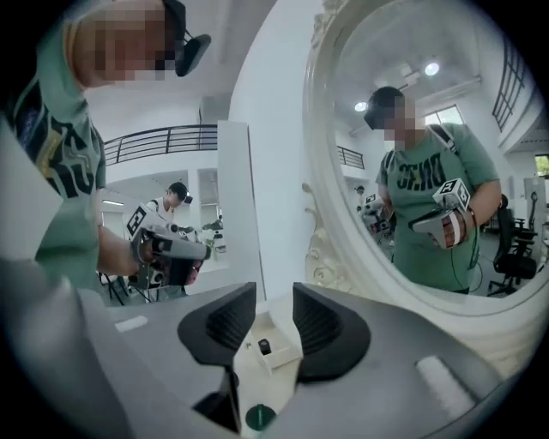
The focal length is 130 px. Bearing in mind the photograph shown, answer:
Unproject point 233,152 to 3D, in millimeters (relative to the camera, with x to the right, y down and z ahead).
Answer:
(-300, -489, 869)

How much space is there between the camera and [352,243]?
0.210 meters

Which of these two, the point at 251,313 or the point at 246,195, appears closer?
the point at 251,313

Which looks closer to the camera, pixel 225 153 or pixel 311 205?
pixel 311 205

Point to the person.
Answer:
(429,196)

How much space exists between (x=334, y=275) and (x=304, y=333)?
0.202 meters

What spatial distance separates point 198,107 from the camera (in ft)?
8.328

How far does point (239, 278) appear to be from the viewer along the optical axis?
0.917m

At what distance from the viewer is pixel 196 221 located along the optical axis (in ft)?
7.802

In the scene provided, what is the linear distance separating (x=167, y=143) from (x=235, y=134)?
2727 mm

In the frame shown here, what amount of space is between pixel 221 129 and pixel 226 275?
1.143 m

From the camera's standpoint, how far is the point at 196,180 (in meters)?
2.410

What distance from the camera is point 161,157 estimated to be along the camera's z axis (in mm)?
2132

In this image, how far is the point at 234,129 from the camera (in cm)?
86.9

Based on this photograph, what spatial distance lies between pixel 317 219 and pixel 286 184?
22.8cm

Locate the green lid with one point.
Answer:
(260,418)

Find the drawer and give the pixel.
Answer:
(283, 359)

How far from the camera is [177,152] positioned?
7.515 feet

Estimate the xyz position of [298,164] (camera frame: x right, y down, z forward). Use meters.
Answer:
(0.073, -0.169, 0.380)

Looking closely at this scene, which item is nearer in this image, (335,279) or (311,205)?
(335,279)
